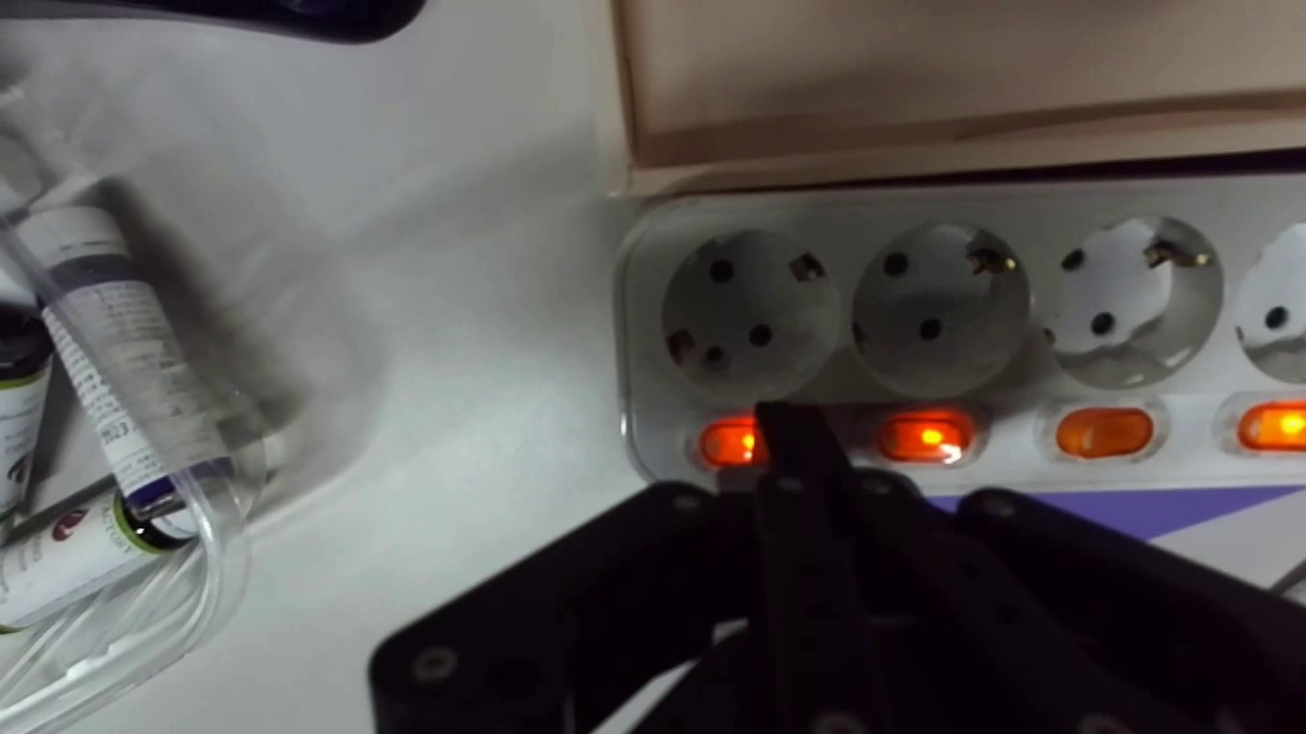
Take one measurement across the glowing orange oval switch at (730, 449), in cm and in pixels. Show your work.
Physical span ~ 1.2 cm
Endpoints: (723, 418), (735, 467)
Span in the image = sqrt((735 - 723)**2 + (467 - 418)**2) = 50 px
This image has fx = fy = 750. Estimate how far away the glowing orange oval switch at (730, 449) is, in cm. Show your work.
Depth = focal length * physical span / span in the image = 750 * 1.2 / 50 = 18.0 cm
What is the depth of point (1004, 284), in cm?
17.0
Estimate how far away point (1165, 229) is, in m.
0.168
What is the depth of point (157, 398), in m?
0.181
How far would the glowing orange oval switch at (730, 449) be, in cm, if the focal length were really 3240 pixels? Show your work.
Depth = focal length * physical span / span in the image = 3240 * 1.2 / 50 = 77.8 cm
